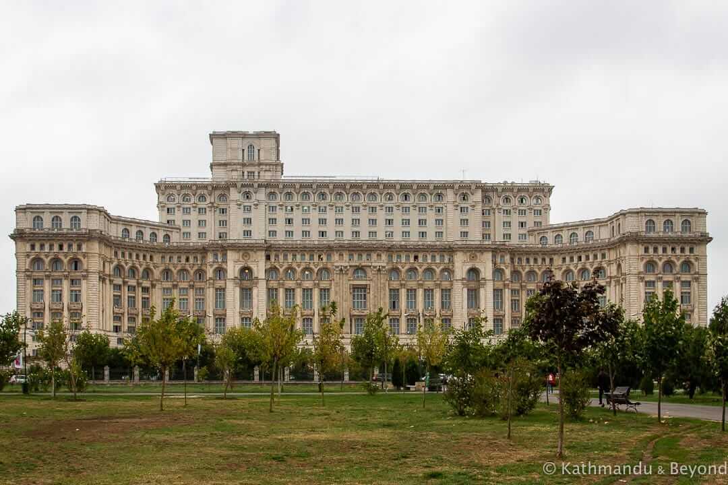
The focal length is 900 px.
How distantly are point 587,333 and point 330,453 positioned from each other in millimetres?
10019

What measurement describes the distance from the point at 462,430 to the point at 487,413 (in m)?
8.34

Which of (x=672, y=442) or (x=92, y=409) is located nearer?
(x=672, y=442)

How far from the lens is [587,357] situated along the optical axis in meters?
47.6

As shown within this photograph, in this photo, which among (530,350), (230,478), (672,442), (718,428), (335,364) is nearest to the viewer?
(230,478)

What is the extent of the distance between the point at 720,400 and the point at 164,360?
4294 centimetres

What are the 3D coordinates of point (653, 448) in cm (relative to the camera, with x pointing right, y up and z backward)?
(1077, -766, -3353)

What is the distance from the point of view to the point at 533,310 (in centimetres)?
3588

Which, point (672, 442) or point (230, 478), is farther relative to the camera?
point (672, 442)

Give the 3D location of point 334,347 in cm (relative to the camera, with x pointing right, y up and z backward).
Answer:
(-227, -816, -6975)

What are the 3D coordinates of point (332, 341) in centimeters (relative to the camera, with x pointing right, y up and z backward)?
(-256, -807, -7362)

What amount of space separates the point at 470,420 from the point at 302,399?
26.1 m

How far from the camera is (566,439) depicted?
120ft

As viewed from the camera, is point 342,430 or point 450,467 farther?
point 342,430

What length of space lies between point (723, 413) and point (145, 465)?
80.2 feet

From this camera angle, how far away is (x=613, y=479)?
25828mm

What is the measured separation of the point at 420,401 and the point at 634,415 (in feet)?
66.7

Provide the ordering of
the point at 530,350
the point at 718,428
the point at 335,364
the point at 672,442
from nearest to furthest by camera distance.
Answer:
the point at 672,442
the point at 718,428
the point at 530,350
the point at 335,364

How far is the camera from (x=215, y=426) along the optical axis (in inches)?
1692

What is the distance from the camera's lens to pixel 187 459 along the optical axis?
99.9 feet

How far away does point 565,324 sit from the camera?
3102cm

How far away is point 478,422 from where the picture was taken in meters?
46.0

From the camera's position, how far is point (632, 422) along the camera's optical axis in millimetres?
45969
